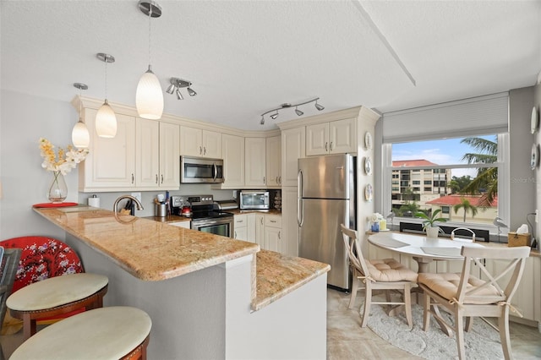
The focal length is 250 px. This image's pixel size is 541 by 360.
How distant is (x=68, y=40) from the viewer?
159cm

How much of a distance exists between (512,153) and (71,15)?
390 centimetres

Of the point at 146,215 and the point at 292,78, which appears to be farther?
the point at 146,215

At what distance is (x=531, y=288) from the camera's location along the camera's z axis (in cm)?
227

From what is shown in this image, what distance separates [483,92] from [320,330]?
3.05 metres

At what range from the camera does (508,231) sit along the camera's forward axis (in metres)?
2.72

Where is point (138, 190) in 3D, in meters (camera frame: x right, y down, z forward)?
(-1.65, 0.13, 3.12)

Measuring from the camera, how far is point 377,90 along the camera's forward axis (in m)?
2.54

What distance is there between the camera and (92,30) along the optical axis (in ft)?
4.86

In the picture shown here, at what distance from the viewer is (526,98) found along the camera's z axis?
257 cm

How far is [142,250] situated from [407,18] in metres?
1.81

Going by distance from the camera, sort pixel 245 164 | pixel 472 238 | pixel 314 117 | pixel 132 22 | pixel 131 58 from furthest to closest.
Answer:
pixel 245 164 > pixel 314 117 > pixel 472 238 > pixel 131 58 > pixel 132 22

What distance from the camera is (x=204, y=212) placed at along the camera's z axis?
12.7 ft

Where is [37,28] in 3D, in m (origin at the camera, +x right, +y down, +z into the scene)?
(-1.36, -0.89, 1.46)

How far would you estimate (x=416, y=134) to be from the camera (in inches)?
129

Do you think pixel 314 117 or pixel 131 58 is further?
pixel 314 117

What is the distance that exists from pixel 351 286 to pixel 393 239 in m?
0.89

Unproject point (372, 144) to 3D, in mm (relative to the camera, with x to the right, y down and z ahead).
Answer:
(1396, -492, 3422)

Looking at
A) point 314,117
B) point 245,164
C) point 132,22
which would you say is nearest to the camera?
point 132,22

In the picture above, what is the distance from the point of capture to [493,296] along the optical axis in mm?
1847

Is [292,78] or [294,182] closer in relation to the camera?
[292,78]

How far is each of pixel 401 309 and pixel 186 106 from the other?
10.7ft

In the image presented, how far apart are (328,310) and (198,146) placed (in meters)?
2.74
